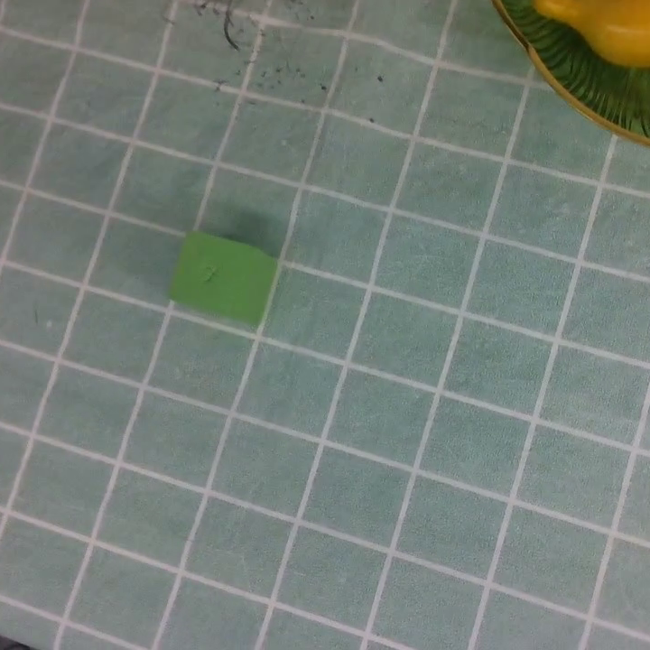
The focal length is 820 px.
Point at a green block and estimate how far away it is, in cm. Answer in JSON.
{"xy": [224, 276], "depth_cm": 38.7}
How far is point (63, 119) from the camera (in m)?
0.440
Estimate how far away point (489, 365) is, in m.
0.396
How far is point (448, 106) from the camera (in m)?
0.416
